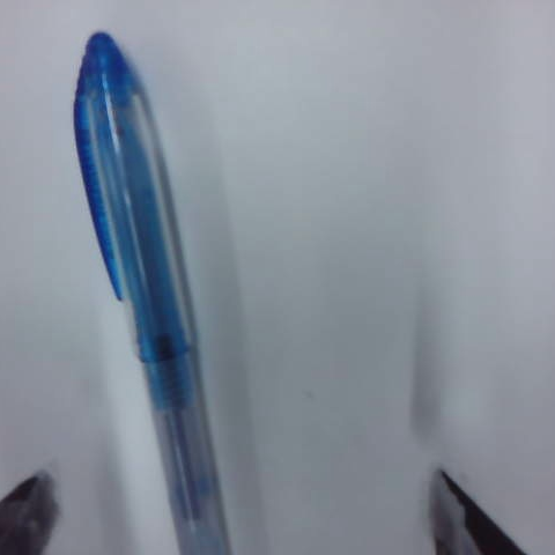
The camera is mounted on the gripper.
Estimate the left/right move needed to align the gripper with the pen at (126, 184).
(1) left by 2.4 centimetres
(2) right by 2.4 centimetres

1

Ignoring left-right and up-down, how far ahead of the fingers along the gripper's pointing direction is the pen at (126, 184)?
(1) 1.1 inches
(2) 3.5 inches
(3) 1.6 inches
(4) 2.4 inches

3

